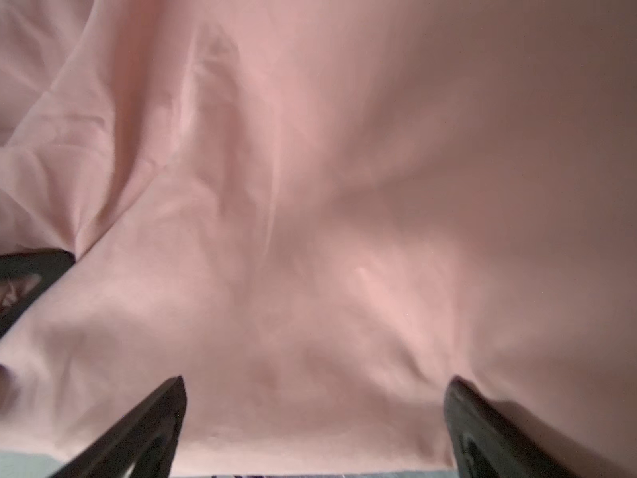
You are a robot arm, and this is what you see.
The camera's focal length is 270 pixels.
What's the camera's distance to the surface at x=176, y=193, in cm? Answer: Approximately 13.4 centimeters
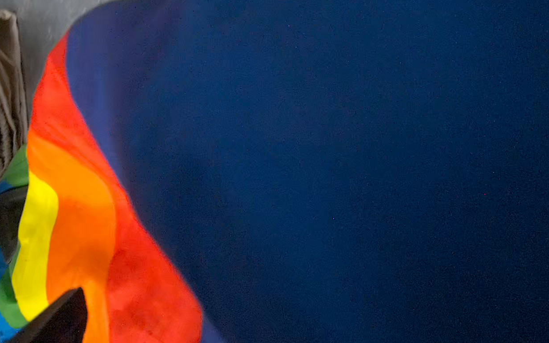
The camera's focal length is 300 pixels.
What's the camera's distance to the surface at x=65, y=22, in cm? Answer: Approximately 20.5 centimeters
